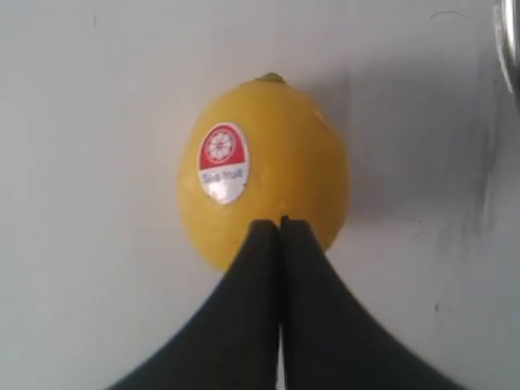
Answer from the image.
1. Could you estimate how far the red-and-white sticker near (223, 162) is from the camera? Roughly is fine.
Looks like 15 cm.
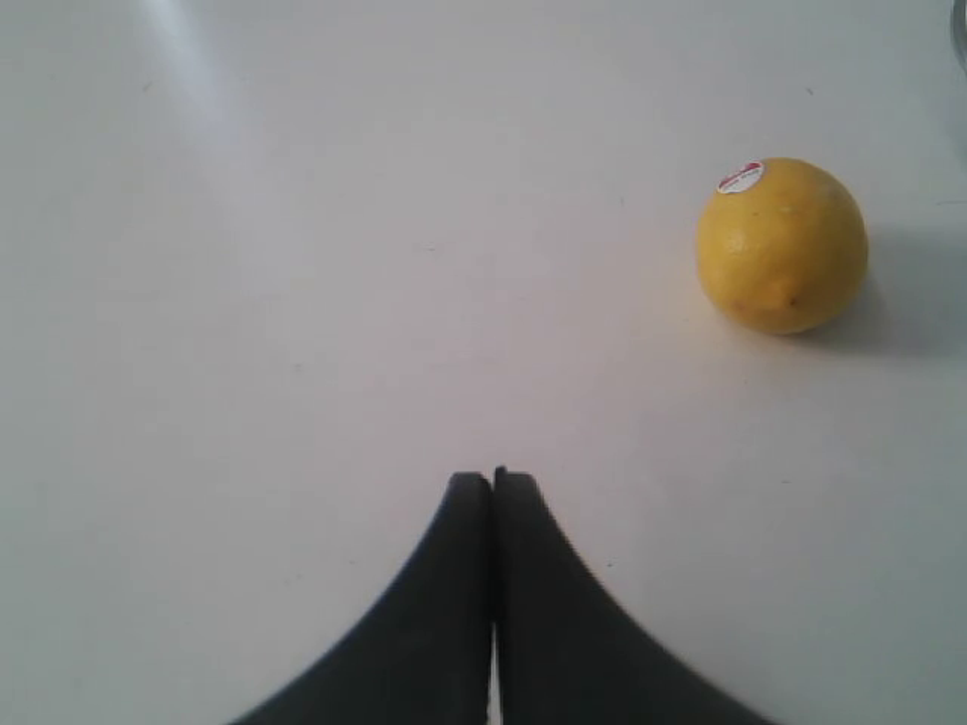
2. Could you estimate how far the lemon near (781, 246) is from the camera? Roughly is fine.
Looks like 23 cm.
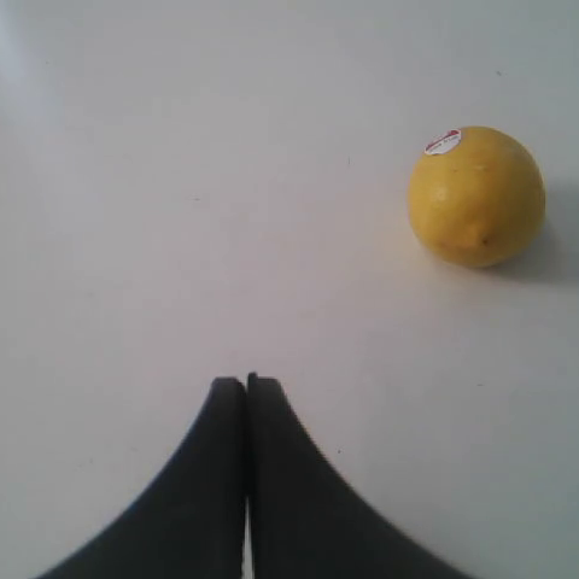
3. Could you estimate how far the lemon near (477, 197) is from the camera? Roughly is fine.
Looks like 23 cm.
